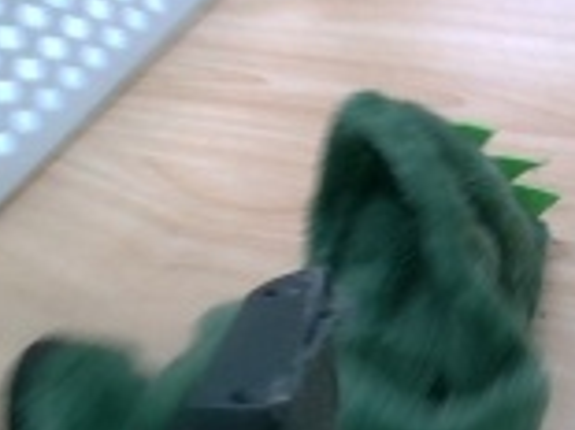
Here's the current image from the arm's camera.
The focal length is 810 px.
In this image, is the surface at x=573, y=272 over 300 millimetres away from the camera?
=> No.
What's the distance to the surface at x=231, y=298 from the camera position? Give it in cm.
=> 28.0 centimetres.
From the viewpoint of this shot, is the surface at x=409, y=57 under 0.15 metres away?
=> No.
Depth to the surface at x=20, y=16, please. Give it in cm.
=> 35.5 centimetres.
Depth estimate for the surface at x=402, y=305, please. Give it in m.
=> 0.209 metres.
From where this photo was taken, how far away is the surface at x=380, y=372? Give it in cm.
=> 19.8 centimetres.
